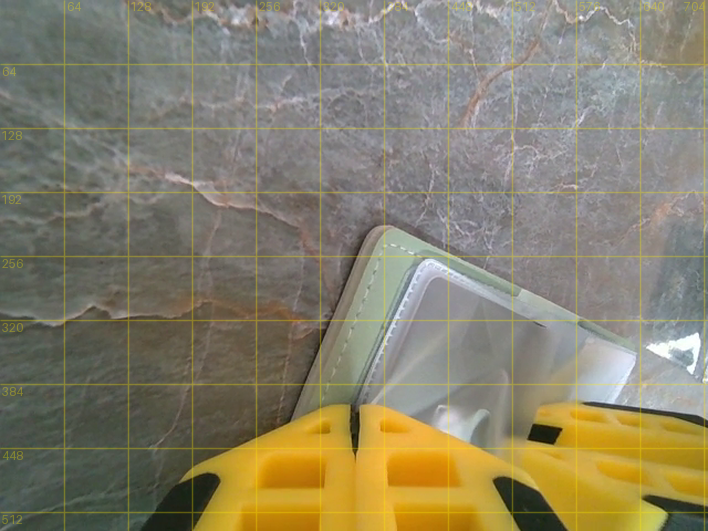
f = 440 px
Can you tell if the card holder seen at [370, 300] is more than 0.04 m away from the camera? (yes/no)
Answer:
Yes.
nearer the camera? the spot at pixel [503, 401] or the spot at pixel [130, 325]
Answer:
Between the spot at pixel [503, 401] and the spot at pixel [130, 325], the one closer to the camera is the spot at pixel [130, 325].
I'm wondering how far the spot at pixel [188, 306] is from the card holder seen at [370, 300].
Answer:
The distance from the card holder seen at [370, 300] to the spot at pixel [188, 306] is 0.036 m.
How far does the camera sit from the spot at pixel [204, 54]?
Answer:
In camera coordinates, the spot at pixel [204, 54] has a depth of 0.061 m.
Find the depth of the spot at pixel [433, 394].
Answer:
The distance between the lens and the spot at pixel [433, 394] is 0.108 m.
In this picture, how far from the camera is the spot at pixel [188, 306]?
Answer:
Relative to the camera, the spot at pixel [188, 306] sits at a depth of 0.070 m.
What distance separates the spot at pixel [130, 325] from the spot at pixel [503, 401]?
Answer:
The vector from the spot at pixel [130, 325] to the spot at pixel [503, 401] has a length of 0.102 m.
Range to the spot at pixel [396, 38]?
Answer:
The spot at pixel [396, 38] sits 0.079 m from the camera.
